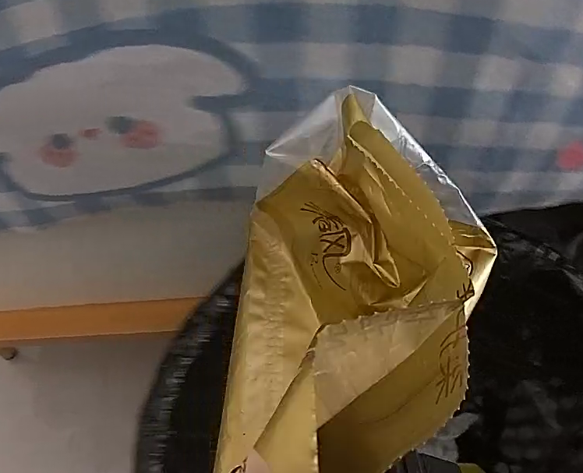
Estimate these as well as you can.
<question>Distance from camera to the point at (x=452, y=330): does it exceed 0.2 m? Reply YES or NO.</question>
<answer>NO.</answer>
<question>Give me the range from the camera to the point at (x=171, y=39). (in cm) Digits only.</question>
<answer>13.9</answer>
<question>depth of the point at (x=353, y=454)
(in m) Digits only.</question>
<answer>0.078</answer>
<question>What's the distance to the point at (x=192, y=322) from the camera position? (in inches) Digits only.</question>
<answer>9.2</answer>
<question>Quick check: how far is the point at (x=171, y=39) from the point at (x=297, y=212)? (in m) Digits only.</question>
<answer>0.069</answer>
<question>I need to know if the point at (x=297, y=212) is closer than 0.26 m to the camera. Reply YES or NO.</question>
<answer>YES.</answer>
